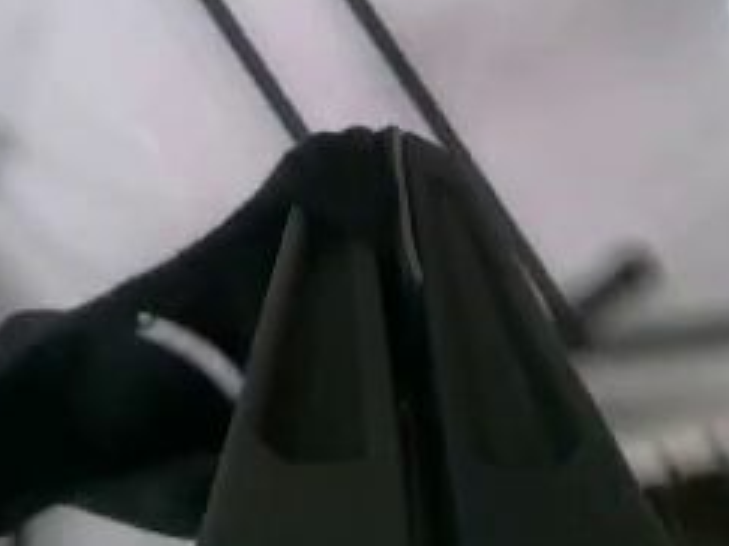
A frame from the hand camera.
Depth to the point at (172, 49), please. roughly 37.3 in
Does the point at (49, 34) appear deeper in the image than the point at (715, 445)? yes
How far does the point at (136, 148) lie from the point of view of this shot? roughly 36.6 in
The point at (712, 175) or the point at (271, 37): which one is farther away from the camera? the point at (712, 175)
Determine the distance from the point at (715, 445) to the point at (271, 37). roughly 24.0 in
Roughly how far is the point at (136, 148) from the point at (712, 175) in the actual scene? roughly 25.9 in
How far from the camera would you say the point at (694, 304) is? roughly 43.7 in
